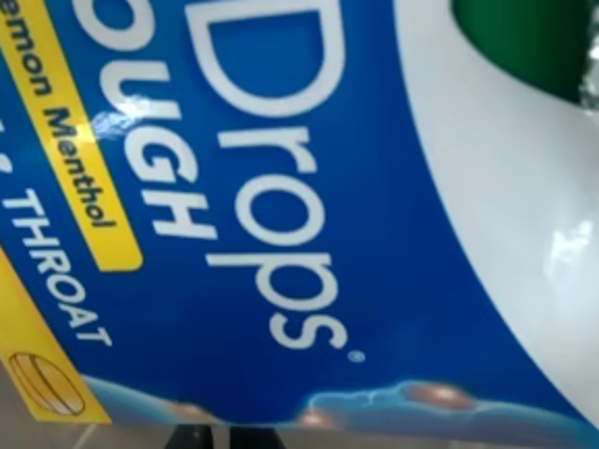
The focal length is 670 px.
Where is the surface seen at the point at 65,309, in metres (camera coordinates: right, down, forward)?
(-0.027, 0.010, 0.076)

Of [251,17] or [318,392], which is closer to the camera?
[251,17]

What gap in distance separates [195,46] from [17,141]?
0.85 inches

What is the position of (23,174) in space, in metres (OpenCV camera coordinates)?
(-0.028, -0.005, 0.066)

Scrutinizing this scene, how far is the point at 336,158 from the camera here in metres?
0.06

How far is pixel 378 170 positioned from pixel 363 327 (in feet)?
0.06

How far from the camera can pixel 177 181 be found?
0.06m

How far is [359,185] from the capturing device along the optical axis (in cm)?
6.2

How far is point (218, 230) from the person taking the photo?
0.220 ft

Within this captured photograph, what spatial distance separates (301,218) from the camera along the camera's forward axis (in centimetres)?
6.5

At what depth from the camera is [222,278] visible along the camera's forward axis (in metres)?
0.07

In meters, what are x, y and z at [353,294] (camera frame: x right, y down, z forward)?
(0.005, 0.007, 0.070)

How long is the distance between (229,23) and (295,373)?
40mm

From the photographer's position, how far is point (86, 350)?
0.08m

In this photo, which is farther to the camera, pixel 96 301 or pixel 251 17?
pixel 96 301

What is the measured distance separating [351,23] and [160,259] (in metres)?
0.03

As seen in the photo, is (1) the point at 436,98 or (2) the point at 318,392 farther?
(2) the point at 318,392

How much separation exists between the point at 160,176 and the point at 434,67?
0.03m

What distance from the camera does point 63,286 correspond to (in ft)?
0.24

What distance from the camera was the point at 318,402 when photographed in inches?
3.11
